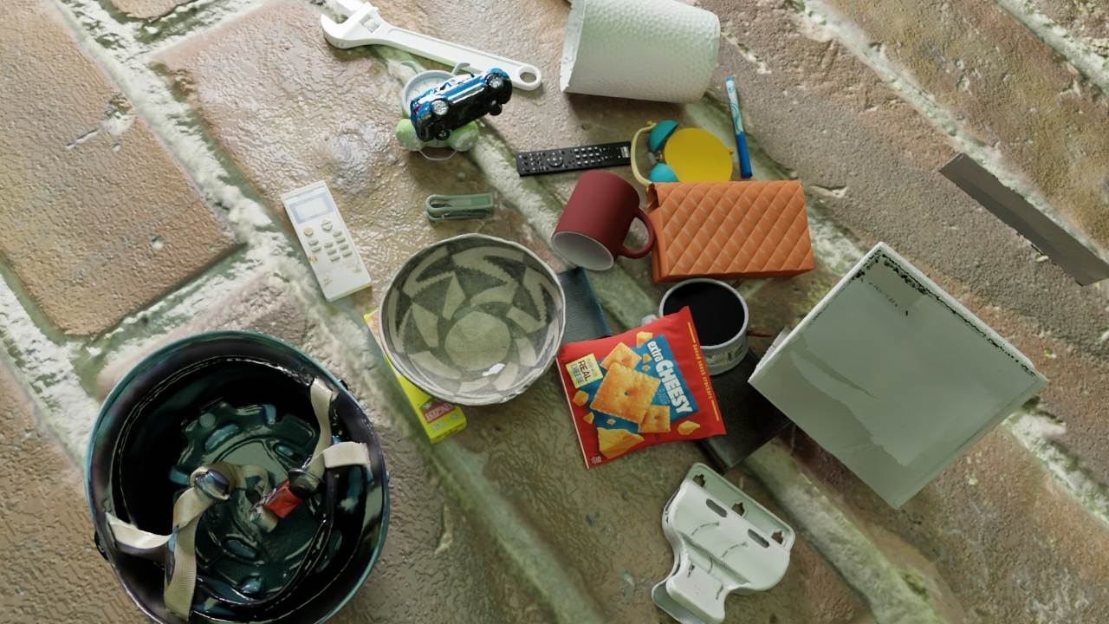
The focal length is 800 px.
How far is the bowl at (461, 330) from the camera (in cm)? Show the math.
Edge pixels: (379, 319), (565, 319)
True span parallel to the image plane ≈ 18.3 cm
Span in pixels = 565 - 379 = 186 px
Distance = focal length * true span / span in pixels = 800 * 18.3 / 186 = 78.7 cm
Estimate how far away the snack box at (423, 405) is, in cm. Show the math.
Edge pixels: (374, 310), (445, 438)
True span parallel to the image plane ≈ 14.9 cm
Span in pixels = sqrt((445 - 374)^2 + (438 - 310)^2) = 146 px
Distance = focal length * true span / span in pixels = 800 * 14.9 / 146 = 81.6 cm
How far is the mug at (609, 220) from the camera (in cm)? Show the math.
Edge pixels: (551, 236), (655, 236)
True span parallel to the image plane ≈ 11.3 cm
Span in pixels = 655 - 551 = 104 px
Distance = focal length * true span / span in pixels = 800 * 11.3 / 104 = 86.9 cm
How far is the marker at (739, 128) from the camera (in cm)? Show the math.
Edge pixels: (730, 76), (746, 178)
True span parallel to the image plane ≈ 12.6 cm
Span in pixels = sqrt((746 - 730)^2 + (178 - 76)^2) = 103 px
Distance = focal length * true span / span in pixels = 800 * 12.6 / 103 = 97.9 cm
